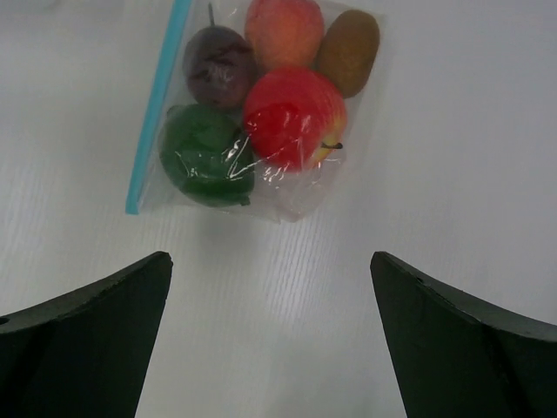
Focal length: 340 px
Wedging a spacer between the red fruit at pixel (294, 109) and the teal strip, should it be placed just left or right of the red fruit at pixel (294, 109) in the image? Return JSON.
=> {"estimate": "left"}
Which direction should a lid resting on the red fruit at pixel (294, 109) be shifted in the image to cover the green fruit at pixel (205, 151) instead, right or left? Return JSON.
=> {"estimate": "left"}
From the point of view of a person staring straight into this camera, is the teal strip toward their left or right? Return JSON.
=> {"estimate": "right"}
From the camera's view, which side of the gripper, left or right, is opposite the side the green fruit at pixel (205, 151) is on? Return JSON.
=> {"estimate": "right"}
